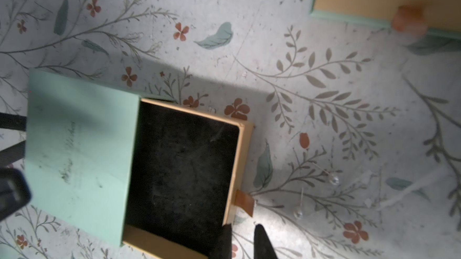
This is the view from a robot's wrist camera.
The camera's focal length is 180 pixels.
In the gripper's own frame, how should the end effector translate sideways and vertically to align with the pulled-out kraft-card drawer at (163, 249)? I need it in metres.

0.052 m to the left and 0.024 m down

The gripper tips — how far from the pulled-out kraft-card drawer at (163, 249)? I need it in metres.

0.058 m

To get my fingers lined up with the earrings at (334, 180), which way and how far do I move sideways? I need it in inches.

2.1 in to the right

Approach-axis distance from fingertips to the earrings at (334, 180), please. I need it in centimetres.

2.3 cm

